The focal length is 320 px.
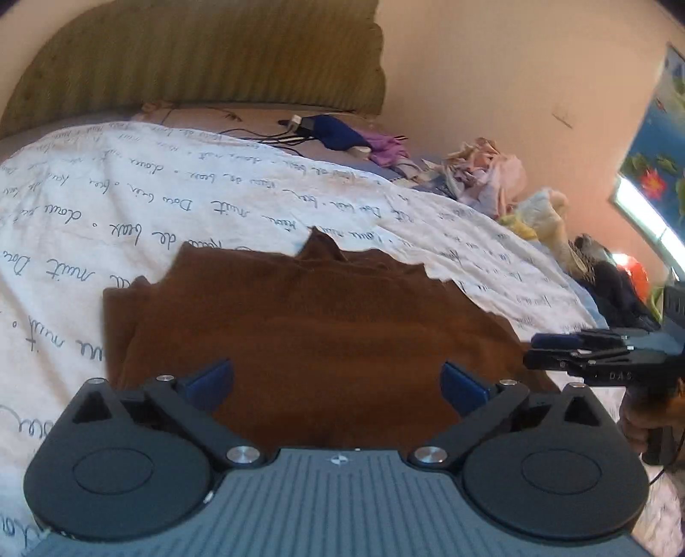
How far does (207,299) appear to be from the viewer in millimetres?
232

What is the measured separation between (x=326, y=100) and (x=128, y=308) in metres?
1.545

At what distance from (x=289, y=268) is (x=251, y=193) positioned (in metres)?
0.133

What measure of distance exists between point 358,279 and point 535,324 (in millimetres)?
326

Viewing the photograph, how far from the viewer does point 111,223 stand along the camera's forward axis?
24.0cm

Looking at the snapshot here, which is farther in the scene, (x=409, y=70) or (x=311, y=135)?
(x=409, y=70)

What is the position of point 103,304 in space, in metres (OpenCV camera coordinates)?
(-0.165, 0.012, 0.180)

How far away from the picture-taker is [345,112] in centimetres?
161.8

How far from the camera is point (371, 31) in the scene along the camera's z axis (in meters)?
1.266

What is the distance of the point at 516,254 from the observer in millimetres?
618

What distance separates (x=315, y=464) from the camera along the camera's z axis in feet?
0.180

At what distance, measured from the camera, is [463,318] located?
35.1cm

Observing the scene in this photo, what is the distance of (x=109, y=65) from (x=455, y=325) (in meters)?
0.902

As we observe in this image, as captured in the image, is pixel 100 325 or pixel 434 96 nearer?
pixel 100 325

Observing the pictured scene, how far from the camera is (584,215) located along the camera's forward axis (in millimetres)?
1683

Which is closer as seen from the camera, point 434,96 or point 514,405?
point 514,405

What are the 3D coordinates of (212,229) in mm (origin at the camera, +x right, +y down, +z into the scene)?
(-126, -59, 301)

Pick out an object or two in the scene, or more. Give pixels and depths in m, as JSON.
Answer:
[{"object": "brown knit sweater", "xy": [308, 326], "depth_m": 0.261}]
